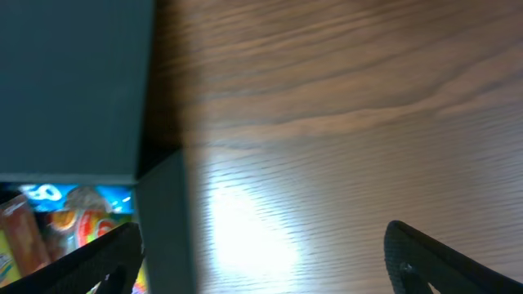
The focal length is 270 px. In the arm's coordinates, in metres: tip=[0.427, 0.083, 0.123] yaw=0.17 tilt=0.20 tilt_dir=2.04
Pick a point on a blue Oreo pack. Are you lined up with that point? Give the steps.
Blue Oreo pack: at (51, 197)
Spot straight below the gripper: (269, 149)
Gap right in the picture ≈ -0.166 m
Gap up in the picture ≈ -0.030 m
Picture right, in the arm's axes = (cos(yaw), sin(yaw)) = (cos(0.17), sin(0.17)) = (0.986, 0.169)
Picture up, in the arm's axes = (-sin(yaw), cos(yaw)) = (-0.169, 0.986)
Move = gap right × picture right + gap up × picture up = -0.166 × (0.986, 0.169) + (-0.030) × (-0.169, 0.986) = (-0.159, -0.058) m
Goal = tip + move = (0.427, 0.083) + (-0.159, -0.058) = (0.268, 0.025) m
Length of the move = √((-0.159)² + (-0.058)²) = 0.169 m
Lined up (within 0.02 m)? 0.169 ≥ 0.02, so no
